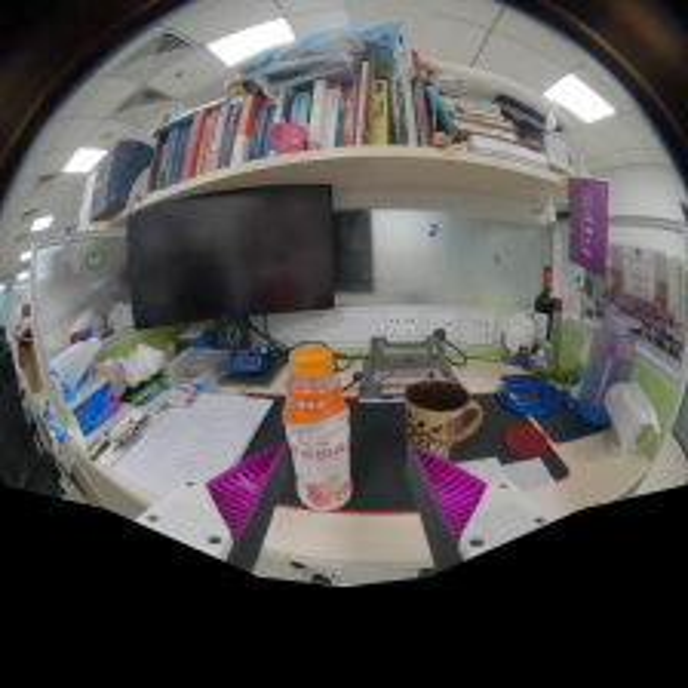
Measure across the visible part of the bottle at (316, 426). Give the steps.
Physical span ≈ 6.0 cm
Edge pixels: (287, 428), (348, 425)
Apparent span = √((348 - 287)² + (428 - 425)²) = 61 px
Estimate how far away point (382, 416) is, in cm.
47.8
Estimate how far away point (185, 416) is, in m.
0.47
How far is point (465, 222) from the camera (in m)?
0.63
